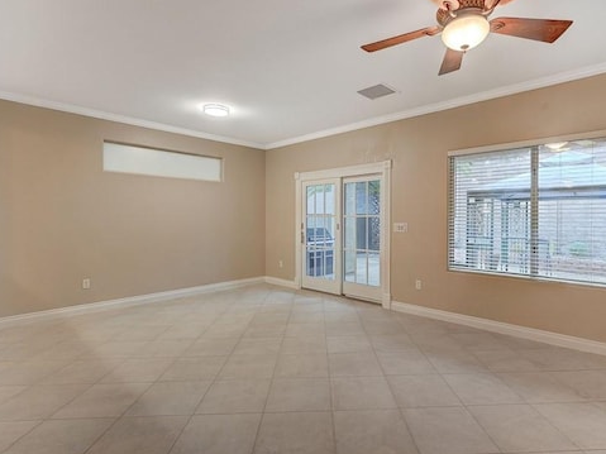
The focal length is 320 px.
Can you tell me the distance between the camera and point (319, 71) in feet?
9.92

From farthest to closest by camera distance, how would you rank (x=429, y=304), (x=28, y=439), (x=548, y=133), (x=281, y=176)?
(x=281, y=176)
(x=429, y=304)
(x=548, y=133)
(x=28, y=439)

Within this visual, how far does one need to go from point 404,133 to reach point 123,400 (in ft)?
13.2

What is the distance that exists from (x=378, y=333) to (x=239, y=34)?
10.3ft

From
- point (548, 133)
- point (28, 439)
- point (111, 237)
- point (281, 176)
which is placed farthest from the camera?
point (281, 176)

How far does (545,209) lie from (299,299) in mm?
3493

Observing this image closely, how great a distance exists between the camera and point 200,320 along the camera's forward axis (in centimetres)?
411

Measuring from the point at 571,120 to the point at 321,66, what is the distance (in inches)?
97.5

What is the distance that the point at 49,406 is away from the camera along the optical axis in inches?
92.7

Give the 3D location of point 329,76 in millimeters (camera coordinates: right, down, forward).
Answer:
(283, -1506, 3123)

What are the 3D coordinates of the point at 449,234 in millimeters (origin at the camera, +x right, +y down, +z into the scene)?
(1813, 89, 3728)

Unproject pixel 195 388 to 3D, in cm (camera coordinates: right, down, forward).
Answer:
(-77, 119, 250)

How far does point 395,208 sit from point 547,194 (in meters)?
1.79

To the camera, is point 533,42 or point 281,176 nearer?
point 533,42

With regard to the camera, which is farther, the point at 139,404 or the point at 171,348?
the point at 171,348

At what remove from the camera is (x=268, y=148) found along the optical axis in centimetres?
619

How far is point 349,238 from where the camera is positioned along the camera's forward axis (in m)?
5.03

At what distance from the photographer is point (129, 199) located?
482cm

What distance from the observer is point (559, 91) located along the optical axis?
2.87 m

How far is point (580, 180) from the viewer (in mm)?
2779

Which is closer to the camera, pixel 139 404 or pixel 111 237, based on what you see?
pixel 139 404

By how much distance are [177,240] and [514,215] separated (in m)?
4.71

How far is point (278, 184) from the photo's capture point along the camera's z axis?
6070 millimetres
